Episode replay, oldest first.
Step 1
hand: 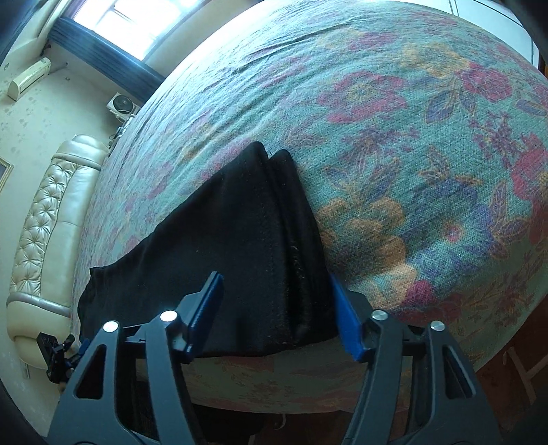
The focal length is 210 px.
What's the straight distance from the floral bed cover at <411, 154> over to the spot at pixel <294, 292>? 0.111 metres
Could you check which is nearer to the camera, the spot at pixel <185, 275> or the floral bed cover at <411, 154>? the floral bed cover at <411, 154>
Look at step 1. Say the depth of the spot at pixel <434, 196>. 0.095 metres
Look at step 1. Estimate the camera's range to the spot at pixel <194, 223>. 0.171 metres
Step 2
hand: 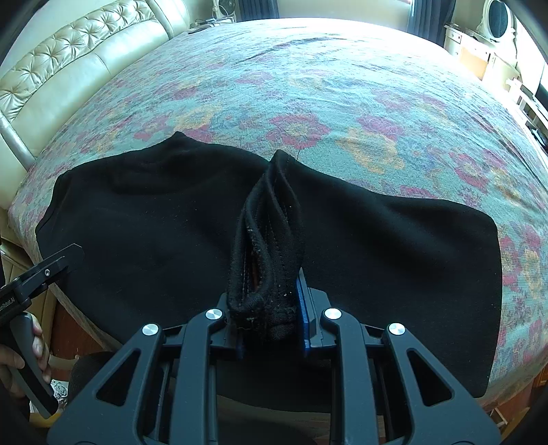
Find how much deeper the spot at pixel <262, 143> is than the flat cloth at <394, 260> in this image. 0.121 metres
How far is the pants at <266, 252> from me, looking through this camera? 0.096 metres
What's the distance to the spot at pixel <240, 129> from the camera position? 0.256 metres
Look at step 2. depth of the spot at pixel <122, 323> 0.131 metres
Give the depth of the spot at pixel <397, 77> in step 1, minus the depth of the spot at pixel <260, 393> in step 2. 0.026 metres
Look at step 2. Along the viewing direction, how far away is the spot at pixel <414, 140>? 0.223 metres
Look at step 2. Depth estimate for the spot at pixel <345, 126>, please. 0.241 metres
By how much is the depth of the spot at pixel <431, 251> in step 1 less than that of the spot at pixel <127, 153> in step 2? 0.142 metres
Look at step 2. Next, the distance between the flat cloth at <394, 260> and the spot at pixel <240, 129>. 0.236 metres
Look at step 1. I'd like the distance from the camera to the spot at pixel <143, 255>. 0.218 metres
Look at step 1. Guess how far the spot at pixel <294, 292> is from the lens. 0.108 metres
